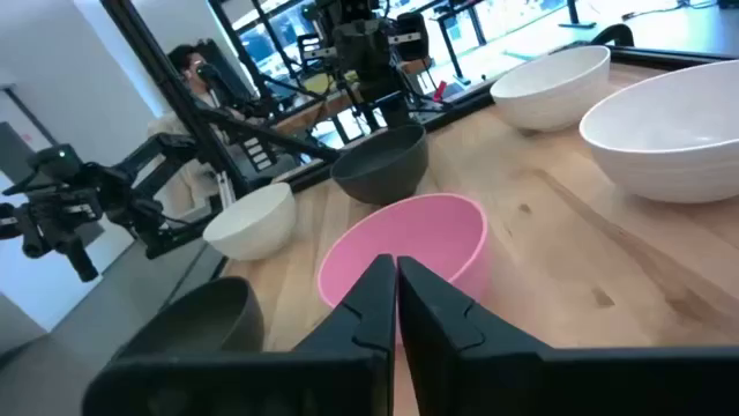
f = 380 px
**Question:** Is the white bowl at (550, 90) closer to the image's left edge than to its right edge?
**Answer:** no

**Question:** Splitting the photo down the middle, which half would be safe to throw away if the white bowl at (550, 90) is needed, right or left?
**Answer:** left

